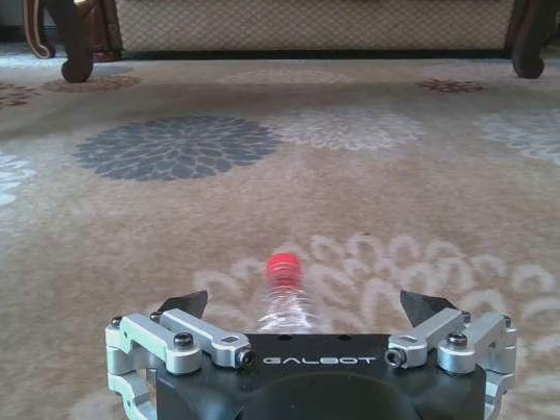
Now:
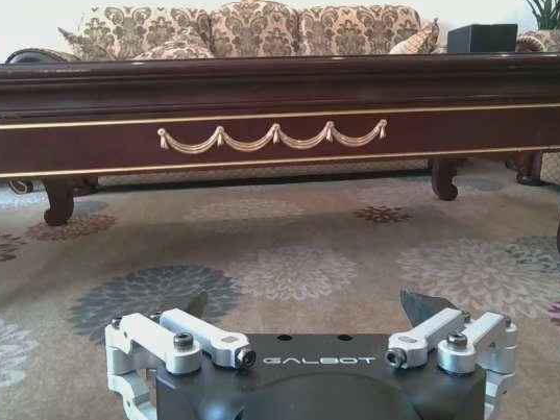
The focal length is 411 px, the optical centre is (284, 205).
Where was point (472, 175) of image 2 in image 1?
[557, 60]
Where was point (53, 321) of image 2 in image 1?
[56, 155]
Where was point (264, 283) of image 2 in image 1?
[309, 134]
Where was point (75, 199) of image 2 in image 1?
[98, 63]
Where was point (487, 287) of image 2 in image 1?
out of view
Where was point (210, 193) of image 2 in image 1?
[246, 63]
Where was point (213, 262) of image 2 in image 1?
[247, 114]
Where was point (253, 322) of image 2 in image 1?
[295, 166]
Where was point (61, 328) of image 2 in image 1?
[64, 161]
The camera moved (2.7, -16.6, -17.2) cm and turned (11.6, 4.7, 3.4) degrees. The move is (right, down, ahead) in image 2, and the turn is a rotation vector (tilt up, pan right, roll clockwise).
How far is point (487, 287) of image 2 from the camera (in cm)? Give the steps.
In image 1: out of view, so can't triangulate
Depth ≈ 93.7 cm
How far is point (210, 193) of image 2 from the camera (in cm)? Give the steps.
In image 1: (246, 63)
Lens distortion: small
Corrected for the turn = (246, 63) rotated by (-11.6, -4.7, -3.4) degrees = (208, 153)
Disparity in y = 153 - 193 = -40 px
Pixels from centre = 153 - 205 = -52 px
Depth = (focal length * move down - pixels from centre * move ahead) / disparity = (411 * (-16.6) - (-52) * (-17.2)) / (-40) = (-6822.6 - 894.4) / (-40) = -7717 / (-40) = 192.9 cm
